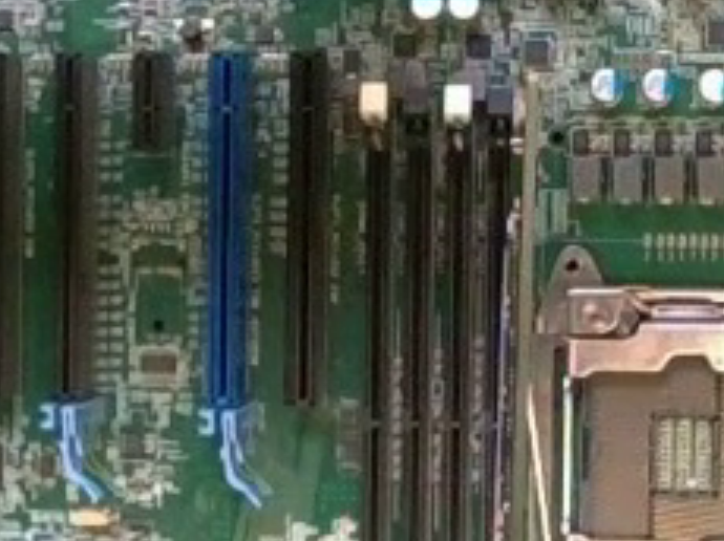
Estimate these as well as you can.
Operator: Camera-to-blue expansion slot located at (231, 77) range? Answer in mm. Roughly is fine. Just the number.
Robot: 313
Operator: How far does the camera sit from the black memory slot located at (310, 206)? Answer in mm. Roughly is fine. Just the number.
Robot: 311
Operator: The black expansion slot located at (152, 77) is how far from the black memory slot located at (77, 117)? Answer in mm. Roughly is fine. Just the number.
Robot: 22
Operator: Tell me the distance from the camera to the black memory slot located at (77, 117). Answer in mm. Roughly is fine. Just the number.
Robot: 315
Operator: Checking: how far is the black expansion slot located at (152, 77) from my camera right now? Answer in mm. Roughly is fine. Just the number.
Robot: 314
